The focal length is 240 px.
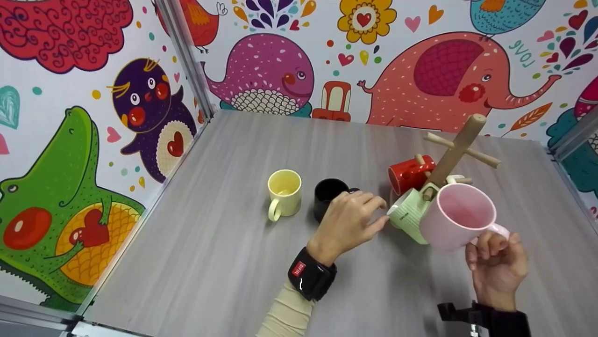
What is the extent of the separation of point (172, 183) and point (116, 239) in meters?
0.189

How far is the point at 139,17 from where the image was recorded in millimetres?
603

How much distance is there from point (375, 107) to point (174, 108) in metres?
0.655

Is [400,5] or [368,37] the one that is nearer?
[400,5]

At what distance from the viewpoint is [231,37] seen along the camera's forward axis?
2.364 ft

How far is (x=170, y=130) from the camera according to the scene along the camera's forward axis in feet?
2.517

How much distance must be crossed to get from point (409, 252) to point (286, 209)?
0.305m

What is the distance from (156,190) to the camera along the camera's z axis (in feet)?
2.452

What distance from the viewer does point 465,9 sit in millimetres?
568

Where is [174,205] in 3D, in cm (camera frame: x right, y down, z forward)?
(-34.2, 11.2, 66.5)

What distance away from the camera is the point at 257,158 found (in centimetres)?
76.5

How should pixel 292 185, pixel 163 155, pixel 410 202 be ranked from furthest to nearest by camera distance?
1. pixel 163 155
2. pixel 292 185
3. pixel 410 202

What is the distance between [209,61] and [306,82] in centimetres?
32.5

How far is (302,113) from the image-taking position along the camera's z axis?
880 millimetres

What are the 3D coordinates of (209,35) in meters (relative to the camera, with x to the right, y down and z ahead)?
(-0.269, -0.385, 0.730)

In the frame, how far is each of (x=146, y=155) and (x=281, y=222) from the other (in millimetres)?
426

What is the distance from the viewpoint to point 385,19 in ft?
2.014

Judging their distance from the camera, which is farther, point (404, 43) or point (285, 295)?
point (404, 43)

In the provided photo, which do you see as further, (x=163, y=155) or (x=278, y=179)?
(x=163, y=155)

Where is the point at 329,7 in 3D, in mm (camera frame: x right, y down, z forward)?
(76, -399, 619)

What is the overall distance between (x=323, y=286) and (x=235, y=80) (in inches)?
27.94

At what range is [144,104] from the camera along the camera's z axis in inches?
25.85

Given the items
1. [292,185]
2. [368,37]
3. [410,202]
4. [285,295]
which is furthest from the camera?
[368,37]
